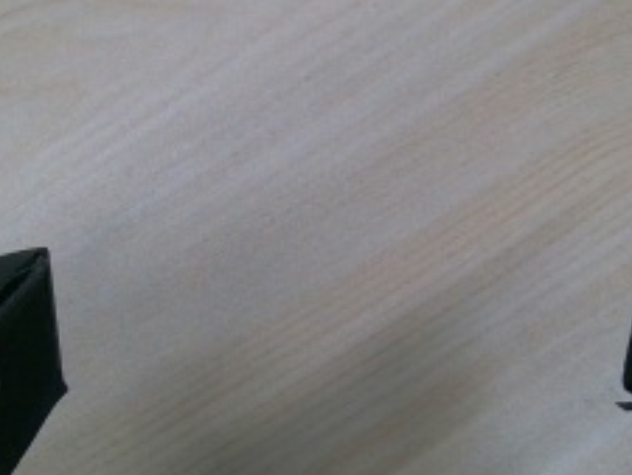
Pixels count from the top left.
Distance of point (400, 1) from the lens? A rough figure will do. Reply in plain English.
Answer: About 15 centimetres.
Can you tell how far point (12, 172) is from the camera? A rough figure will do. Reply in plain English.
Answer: Close to 14 centimetres.
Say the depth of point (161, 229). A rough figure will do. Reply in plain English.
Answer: The camera is 13 centimetres from point (161, 229).
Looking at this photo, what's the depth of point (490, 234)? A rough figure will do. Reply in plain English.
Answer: The depth is 14 centimetres.
